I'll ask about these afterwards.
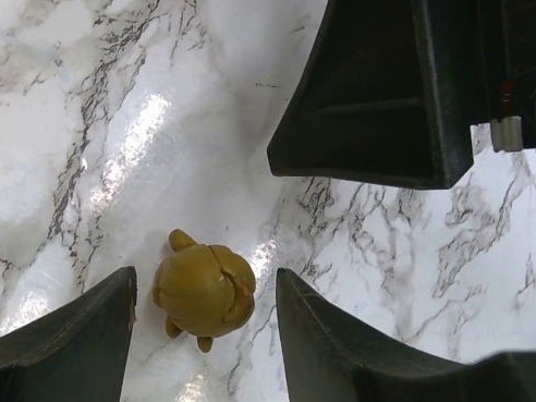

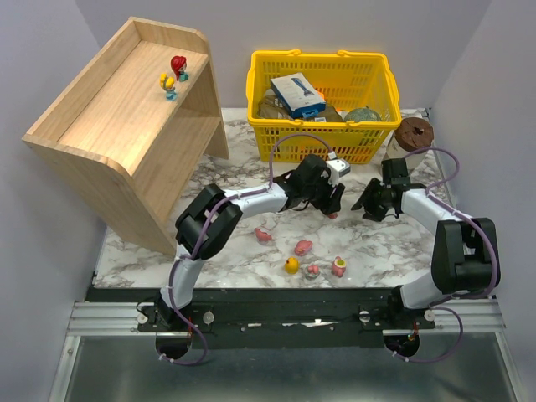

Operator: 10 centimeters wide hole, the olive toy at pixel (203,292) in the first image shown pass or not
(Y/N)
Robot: Y.
